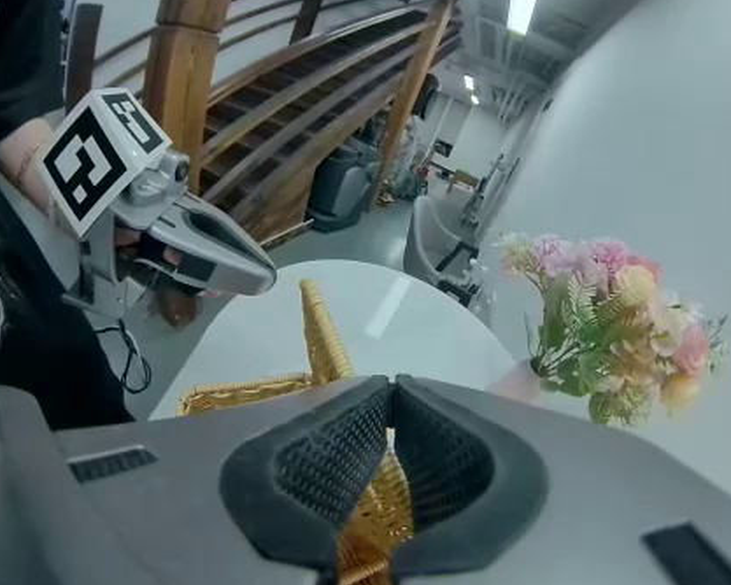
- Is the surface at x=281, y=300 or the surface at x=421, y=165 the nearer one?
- The surface at x=281, y=300.
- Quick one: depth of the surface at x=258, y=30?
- Approximately 1.69 m.
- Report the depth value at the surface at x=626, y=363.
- Approximately 0.17 m.
